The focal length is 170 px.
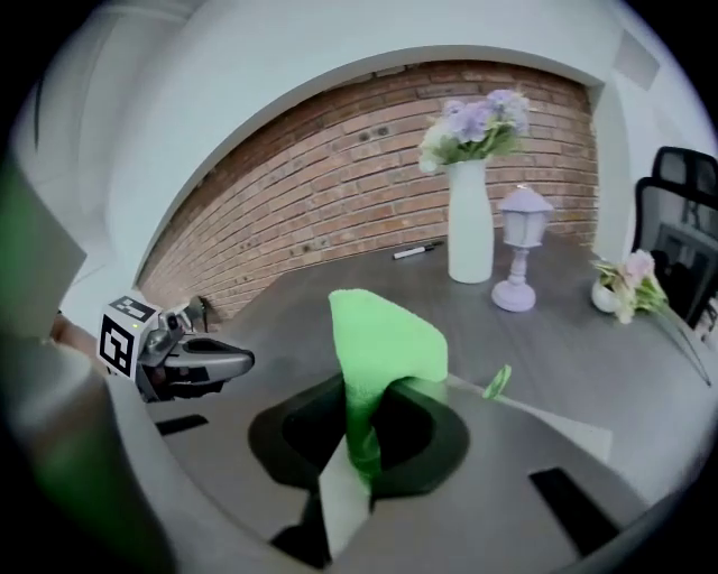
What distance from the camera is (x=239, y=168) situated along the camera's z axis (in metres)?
0.619

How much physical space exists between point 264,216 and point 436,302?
841 millimetres

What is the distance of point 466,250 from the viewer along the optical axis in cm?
30.4

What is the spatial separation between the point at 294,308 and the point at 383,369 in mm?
424

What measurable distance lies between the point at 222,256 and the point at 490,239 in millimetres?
1311

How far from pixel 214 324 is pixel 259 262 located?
1.102 metres

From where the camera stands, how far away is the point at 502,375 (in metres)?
0.150

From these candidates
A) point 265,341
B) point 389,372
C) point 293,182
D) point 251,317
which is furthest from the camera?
point 293,182

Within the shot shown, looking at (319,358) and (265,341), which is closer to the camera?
(319,358)

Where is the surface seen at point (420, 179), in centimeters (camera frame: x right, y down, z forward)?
(21.3, -40.2, 54.4)

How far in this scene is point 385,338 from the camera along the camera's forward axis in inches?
3.75

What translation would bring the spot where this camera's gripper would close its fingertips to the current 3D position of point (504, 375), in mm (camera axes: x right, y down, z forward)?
(171, 47, 42)

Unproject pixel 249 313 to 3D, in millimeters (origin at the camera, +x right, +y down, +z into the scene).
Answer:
(-395, 87, 528)

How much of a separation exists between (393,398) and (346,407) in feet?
0.100

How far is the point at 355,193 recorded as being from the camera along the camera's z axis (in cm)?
61.4

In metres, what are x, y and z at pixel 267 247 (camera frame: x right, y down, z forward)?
(-0.495, -0.217, 0.806)

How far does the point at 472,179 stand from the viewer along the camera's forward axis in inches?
9.29

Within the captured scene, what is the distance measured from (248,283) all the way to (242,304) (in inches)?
9.04

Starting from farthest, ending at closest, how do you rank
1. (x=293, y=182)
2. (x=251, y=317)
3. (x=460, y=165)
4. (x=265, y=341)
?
1. (x=293, y=182)
2. (x=251, y=317)
3. (x=265, y=341)
4. (x=460, y=165)

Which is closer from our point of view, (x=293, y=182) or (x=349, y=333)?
(x=349, y=333)

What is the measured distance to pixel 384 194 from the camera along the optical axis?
1.957 feet

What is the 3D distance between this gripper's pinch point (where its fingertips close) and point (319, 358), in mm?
187

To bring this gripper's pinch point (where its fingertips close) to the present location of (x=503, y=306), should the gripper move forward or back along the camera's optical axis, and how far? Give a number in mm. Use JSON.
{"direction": "forward", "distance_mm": 129}

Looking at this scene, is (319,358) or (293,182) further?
(293,182)

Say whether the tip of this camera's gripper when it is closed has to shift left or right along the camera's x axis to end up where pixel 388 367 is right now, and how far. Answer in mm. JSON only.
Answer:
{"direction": "right", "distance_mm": 21}

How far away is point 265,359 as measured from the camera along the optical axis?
29.8cm

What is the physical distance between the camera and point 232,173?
0.632 meters
